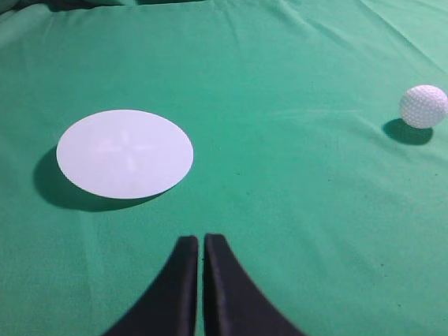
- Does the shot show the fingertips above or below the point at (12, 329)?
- Above.
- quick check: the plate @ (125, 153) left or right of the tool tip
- Left!
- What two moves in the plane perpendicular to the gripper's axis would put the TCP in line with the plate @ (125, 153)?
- Left 6.7 cm and down 4.4 cm.
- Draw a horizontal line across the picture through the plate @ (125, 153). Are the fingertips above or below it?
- Below.
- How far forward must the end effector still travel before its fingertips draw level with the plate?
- Approximately 22.6 cm.
